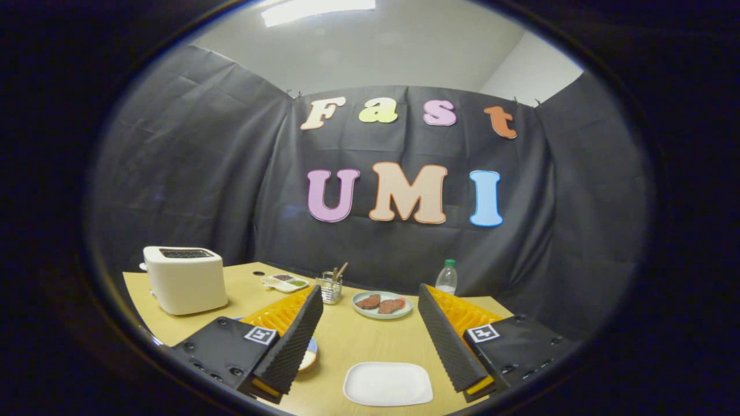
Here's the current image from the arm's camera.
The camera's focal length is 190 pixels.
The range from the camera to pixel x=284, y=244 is 1.011m.
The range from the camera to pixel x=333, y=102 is 1.143m.
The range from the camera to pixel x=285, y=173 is 1.092m.
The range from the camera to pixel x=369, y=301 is 0.605m.
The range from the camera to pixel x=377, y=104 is 1.059m.
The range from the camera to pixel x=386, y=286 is 0.877m.
